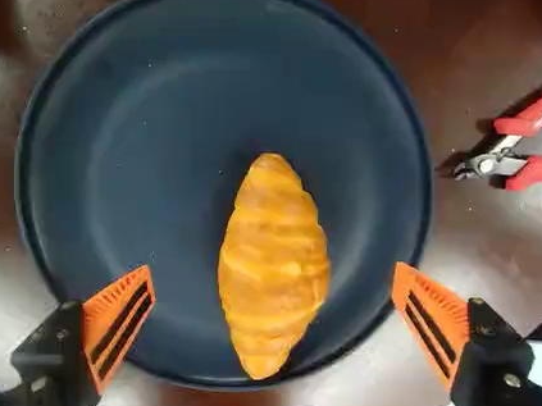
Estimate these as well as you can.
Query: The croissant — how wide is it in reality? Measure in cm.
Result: 6.5
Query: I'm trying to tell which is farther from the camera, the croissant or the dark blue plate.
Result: dark blue plate
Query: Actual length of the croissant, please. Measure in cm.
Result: 13.9
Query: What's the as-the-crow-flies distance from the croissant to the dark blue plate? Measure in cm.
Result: 12.3
